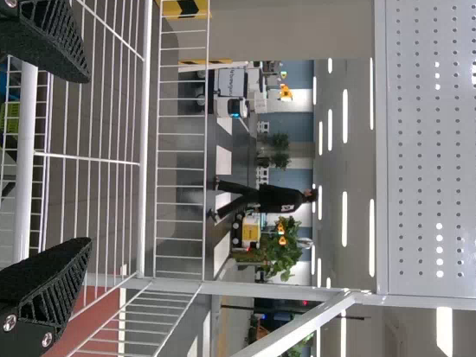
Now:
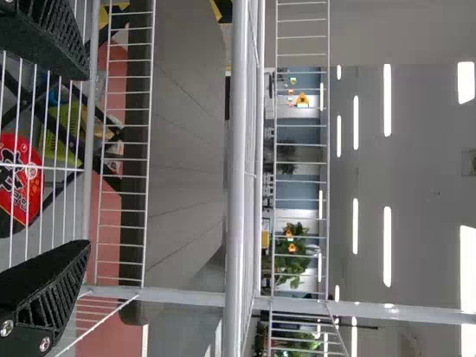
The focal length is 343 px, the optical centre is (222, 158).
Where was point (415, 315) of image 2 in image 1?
[398, 300]
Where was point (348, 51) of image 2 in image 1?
[338, 44]
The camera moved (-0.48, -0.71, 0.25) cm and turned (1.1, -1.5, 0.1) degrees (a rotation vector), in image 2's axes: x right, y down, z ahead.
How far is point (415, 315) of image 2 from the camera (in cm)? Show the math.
Same point in image 1: (398, 300)
Lens distortion: small
With the camera's turn undone = (398, 300) rotated by (-1.1, 1.5, -0.1) degrees = (411, 310)
Parallax in y = 310 - 315 = -5 px, too small to triangulate
Depth by eye ≈ 45.0 cm
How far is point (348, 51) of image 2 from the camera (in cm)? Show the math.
Same point in image 1: (338, 44)
Lens distortion: small
With the camera's turn undone = (338, 44) rotated by (-1.1, 1.5, -0.1) degrees = (347, 50)
Parallax in x = 347 - 348 = -1 px, too small to triangulate
Depth by eye ≈ 198.0 cm
